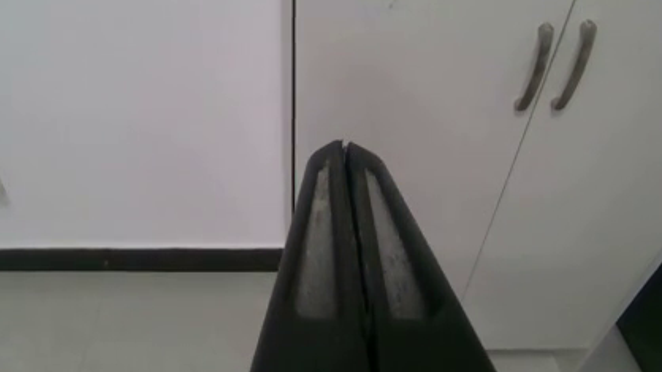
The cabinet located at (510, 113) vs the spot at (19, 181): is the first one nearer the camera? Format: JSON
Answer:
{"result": true}
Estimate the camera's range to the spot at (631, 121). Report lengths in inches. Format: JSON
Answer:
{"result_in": 25.3}
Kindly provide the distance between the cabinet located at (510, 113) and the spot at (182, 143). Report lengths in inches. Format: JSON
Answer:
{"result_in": 25.1}
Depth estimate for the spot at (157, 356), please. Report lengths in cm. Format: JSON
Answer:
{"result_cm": 111.3}
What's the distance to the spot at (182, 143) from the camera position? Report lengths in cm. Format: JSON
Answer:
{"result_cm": 101.1}
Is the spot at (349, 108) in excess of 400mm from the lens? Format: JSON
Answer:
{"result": true}
